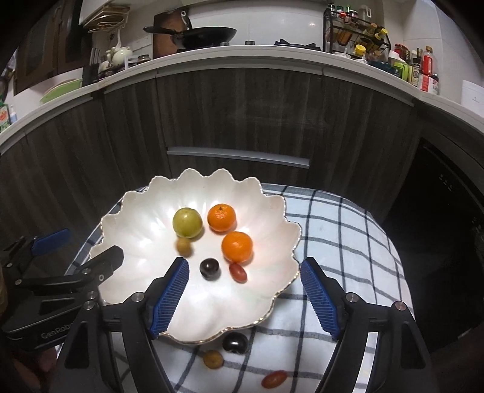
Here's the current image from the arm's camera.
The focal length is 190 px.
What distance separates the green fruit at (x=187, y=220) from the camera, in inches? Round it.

11 inches

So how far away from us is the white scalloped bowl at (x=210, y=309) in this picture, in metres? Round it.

0.20 metres

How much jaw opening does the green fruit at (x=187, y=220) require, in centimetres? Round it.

5 centimetres

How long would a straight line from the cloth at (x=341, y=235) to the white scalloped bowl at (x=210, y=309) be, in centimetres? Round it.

25 centimetres

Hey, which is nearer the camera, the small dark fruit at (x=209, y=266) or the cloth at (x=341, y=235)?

the small dark fruit

